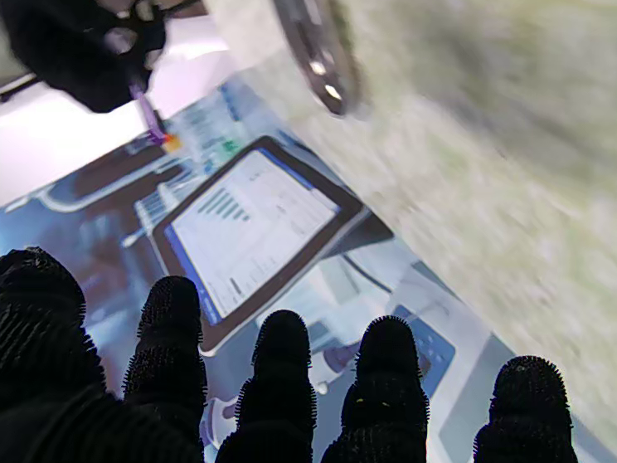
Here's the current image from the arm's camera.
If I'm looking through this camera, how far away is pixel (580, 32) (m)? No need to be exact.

0.23

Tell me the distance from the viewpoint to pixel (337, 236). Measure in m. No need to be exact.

0.79

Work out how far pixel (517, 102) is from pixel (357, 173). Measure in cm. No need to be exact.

37

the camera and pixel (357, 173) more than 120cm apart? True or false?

False.

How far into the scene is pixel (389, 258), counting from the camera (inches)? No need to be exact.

29

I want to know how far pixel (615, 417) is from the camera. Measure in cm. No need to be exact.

40

